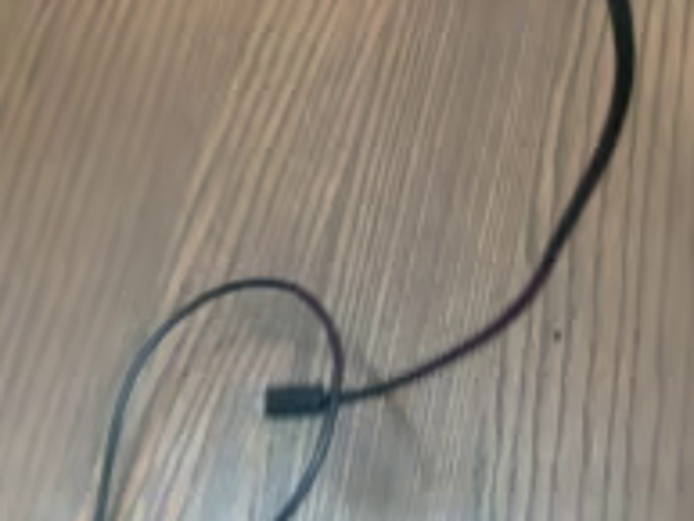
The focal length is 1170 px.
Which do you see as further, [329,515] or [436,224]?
[436,224]

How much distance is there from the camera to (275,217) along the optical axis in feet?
1.863

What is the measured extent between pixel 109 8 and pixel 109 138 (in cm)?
8.4

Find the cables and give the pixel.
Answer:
(623,44)

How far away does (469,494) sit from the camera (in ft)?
1.625

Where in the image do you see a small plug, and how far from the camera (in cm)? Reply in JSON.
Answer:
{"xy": [296, 400], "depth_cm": 52.5}

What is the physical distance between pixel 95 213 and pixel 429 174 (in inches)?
6.52

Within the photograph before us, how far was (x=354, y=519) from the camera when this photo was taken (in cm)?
49.9

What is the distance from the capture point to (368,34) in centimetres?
60.5

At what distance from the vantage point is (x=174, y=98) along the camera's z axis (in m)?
0.606

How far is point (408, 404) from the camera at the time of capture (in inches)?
20.35

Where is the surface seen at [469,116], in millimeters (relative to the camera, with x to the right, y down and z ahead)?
(61, -71, 575)

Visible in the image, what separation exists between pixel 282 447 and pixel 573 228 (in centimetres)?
16.6

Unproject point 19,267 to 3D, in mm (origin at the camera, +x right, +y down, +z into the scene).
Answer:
(-157, 3, 577)

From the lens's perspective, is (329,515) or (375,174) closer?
(329,515)

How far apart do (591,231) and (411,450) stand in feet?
0.432

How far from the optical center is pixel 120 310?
0.559m

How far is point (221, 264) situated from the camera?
1.839ft
